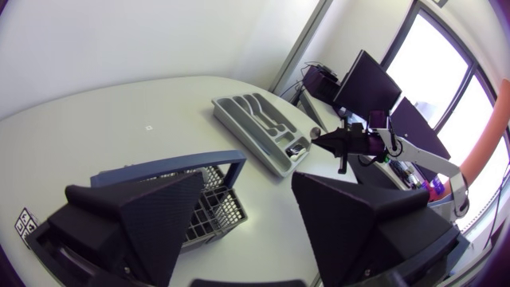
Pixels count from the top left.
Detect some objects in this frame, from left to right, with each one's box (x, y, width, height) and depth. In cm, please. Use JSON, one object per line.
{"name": "gray dishwasher cutlery basket", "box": [91, 150, 156, 103], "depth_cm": 26.6}
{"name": "gray cutlery tray", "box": [212, 93, 98, 84], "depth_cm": 63.3}
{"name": "black computer monitor", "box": [333, 50, 69, 70], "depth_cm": 112.9}

